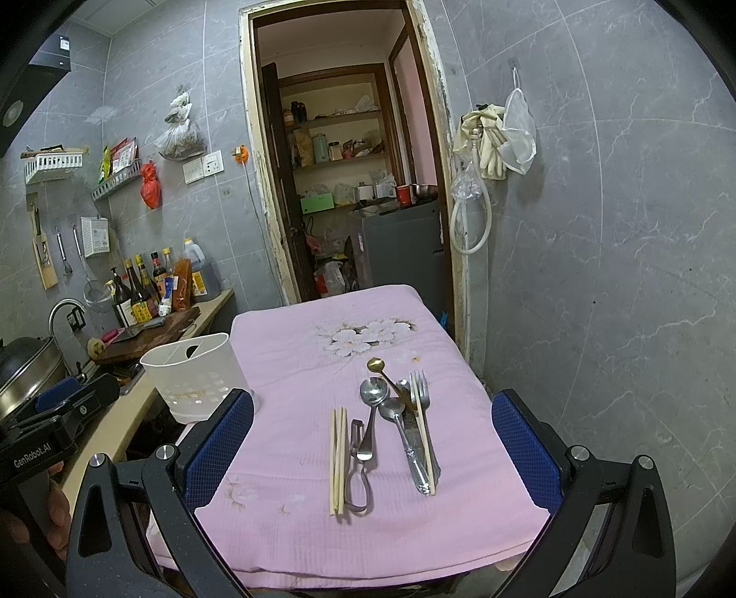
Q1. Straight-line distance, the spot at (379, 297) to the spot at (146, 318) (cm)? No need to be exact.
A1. 87cm.

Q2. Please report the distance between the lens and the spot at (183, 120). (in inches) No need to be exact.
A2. 27in.

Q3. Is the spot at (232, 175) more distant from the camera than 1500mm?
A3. Nope.

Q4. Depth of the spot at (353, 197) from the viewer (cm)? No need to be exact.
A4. 212cm.

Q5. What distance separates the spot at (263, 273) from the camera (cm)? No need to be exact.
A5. 104cm.

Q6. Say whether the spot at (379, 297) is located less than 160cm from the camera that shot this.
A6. Yep.

